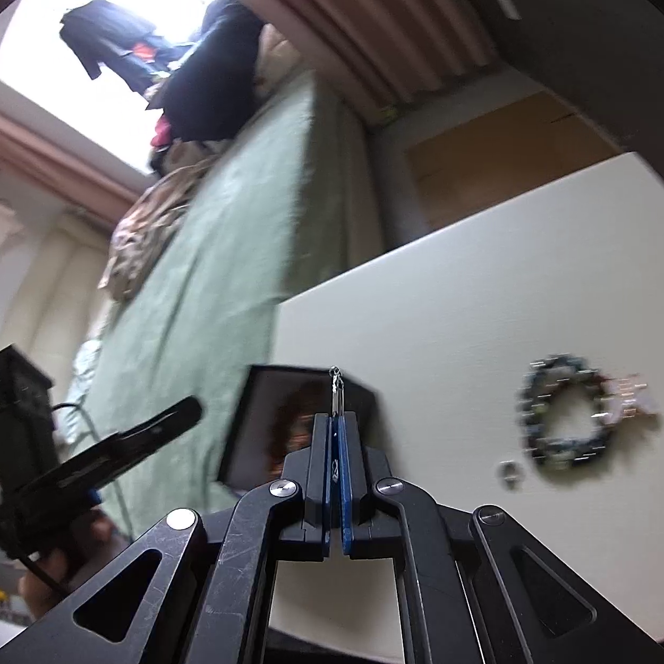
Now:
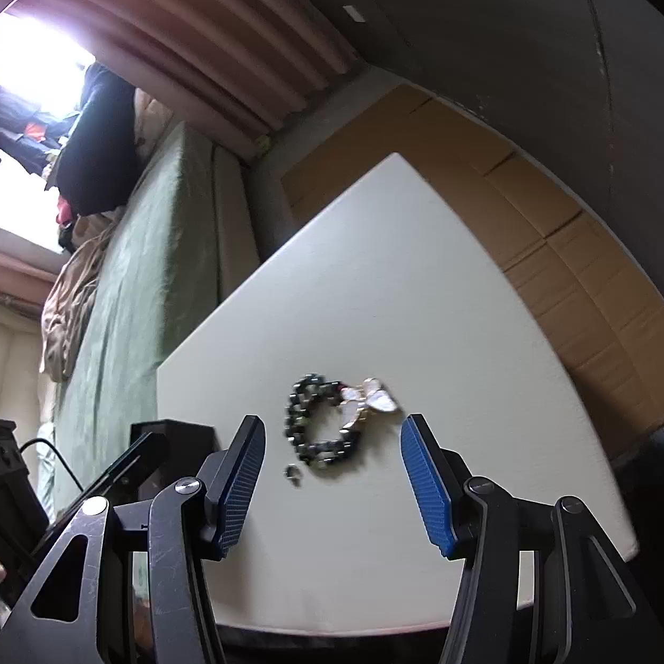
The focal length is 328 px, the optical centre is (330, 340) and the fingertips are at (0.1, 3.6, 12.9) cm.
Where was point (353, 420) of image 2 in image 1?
[617, 418]
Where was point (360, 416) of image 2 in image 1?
[626, 414]
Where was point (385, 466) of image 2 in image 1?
[635, 477]
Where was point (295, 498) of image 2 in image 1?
[506, 504]
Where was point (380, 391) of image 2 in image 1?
[642, 390]
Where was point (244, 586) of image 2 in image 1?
[372, 605]
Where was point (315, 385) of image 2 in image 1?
[570, 368]
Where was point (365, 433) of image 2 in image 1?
[616, 435]
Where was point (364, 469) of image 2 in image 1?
[609, 477]
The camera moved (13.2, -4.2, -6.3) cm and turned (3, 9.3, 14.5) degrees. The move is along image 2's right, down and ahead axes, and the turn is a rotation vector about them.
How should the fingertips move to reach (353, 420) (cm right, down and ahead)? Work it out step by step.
In image 1: (617, 418)
Lens distortion: too large to triangulate
Estimated depth ≈ 21.7 cm
Right of the camera = (x - centre x) × depth / focal length = (353 - 330) × 21.7 / 328 = 1.5 cm
Down from the camera = (y - centre y) × depth / focal length = (420 - 340) × 21.7 / 328 = 5.3 cm
Offset = (right, down, depth) - fingertips = (1.5, 5.3, 21.7) - (0.1, 3.6, 12.9) = (1.4, 1.7, 8.8) cm
Between the fingers? no
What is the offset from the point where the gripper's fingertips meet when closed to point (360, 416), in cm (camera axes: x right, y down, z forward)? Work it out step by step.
In image 1: (626, 414)
Lens distortion: too large to triangulate
Estimated depth ≈ 21.7 cm
Right of the camera = (x - centre x) × depth / focal length = (360 - 330) × 21.7 / 328 = 2.0 cm
Down from the camera = (y - centre y) × depth / focal length = (416 - 340) × 21.7 / 328 = 5.0 cm
Offset = (right, down, depth) - fingertips = (2.0, 5.0, 21.7) - (0.1, 3.6, 12.9) = (1.9, 1.4, 8.8) cm
Between the fingers? no
